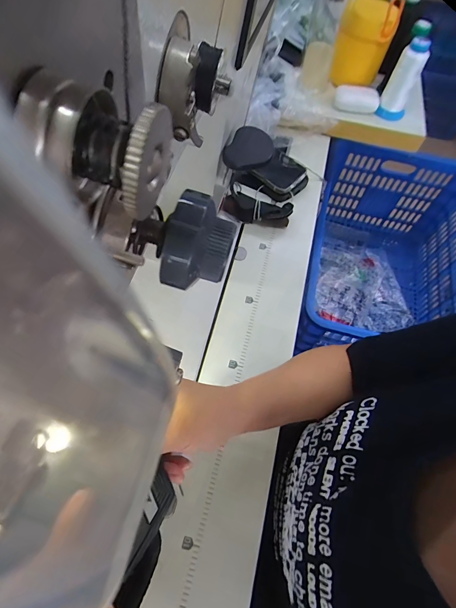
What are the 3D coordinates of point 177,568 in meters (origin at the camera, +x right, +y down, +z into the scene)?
(-0.051, 0.268, 0.337)

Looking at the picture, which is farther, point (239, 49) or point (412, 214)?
point (412, 214)

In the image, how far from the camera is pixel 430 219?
1.054m

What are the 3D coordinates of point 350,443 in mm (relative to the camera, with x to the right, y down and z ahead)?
(104, 119, 283)

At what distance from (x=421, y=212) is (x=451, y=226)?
0.406 ft

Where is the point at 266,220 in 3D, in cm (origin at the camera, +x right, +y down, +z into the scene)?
(6.0, -13.3, 52.7)

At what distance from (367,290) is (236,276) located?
67.5 cm

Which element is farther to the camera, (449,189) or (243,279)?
(449,189)

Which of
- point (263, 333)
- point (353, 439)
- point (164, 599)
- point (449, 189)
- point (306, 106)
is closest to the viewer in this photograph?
point (353, 439)

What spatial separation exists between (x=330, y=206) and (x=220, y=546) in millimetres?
1011

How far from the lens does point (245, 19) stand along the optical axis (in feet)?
0.669

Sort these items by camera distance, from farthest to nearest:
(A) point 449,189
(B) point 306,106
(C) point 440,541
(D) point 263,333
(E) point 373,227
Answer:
(E) point 373,227, (A) point 449,189, (B) point 306,106, (D) point 263,333, (C) point 440,541

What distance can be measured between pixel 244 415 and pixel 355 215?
3.350ft

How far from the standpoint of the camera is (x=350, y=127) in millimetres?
634

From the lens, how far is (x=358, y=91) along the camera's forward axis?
2.046 feet

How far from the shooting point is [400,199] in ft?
3.379

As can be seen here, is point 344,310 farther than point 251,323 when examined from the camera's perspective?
Yes

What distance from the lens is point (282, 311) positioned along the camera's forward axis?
0.479 m

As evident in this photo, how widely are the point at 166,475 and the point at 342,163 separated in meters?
0.963

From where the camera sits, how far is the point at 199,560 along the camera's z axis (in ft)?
1.121

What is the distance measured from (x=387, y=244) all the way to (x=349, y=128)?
59.7 centimetres

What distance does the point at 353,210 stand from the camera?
1.098m

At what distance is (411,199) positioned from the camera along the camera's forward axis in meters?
1.011
